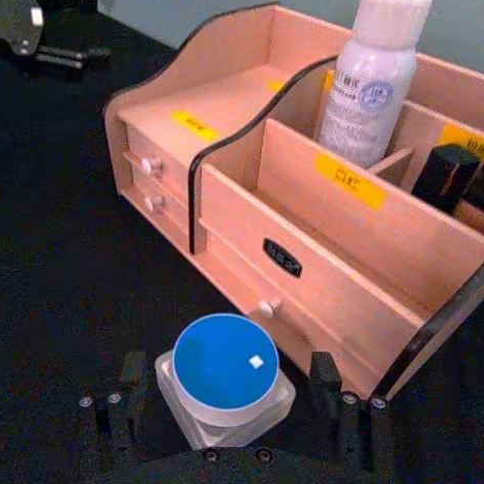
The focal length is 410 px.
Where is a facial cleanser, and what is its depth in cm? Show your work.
Location: (372, 74)
Opposite edges: (338, 57), (409, 82)
Span in pixels = sqrt((409 - 338)^2 + (82 - 57)^2) = 75 px
Physical span ≈ 4.2 cm
Depth = focal length * physical span / span in pixels = 410 * 4.2 / 75 = 23.0 cm
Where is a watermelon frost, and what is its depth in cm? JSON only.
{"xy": [224, 369], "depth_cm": 20.1}
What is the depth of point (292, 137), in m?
0.268
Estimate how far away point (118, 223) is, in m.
0.357
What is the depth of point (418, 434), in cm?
23.5
